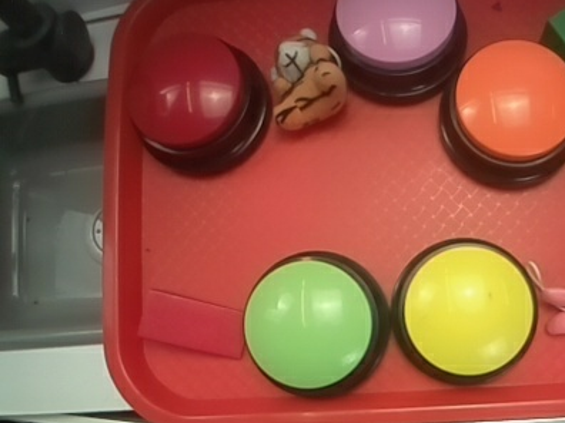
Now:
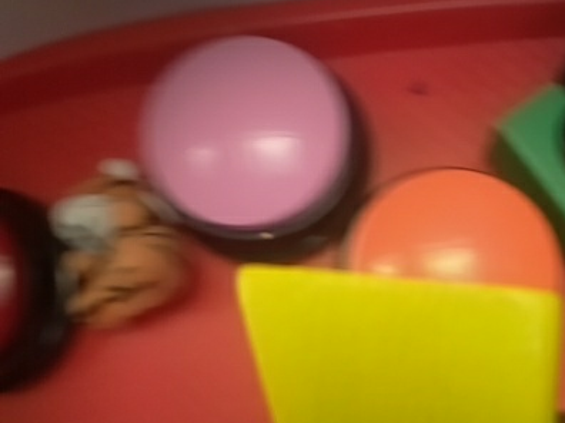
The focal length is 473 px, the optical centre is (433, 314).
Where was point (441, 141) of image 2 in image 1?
[510, 39]
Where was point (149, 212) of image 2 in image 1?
[329, 54]
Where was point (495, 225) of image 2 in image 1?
[543, 73]
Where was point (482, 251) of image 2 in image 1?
[535, 87]
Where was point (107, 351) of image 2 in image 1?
[279, 153]
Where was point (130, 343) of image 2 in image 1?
[295, 150]
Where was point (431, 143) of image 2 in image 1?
[503, 39]
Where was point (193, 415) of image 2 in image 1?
[333, 198]
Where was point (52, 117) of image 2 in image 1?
[251, 6]
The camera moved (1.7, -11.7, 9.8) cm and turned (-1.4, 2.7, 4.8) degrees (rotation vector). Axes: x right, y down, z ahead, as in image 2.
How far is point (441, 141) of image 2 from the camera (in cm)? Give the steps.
In image 1: (510, 39)
Lens distortion: too large to triangulate
Depth by eye: about 19.9 cm
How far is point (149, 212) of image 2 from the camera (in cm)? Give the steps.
In image 1: (329, 54)
Lens distortion: too large to triangulate
Depth by eye: about 16.6 cm
